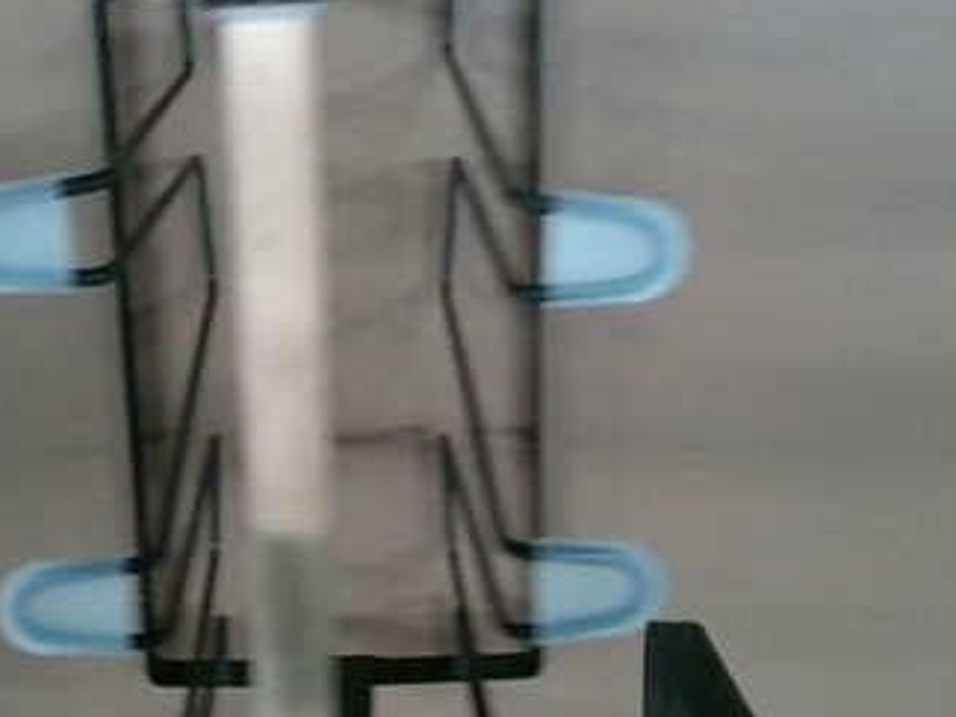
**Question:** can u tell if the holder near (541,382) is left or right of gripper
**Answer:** right

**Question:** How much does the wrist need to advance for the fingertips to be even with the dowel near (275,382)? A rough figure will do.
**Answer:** 0.07 m

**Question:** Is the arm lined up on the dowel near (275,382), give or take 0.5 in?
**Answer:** no

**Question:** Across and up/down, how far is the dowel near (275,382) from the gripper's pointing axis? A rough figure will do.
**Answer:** 0.01 m left; 0.02 m up

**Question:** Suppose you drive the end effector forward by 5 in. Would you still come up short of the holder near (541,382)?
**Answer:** yes

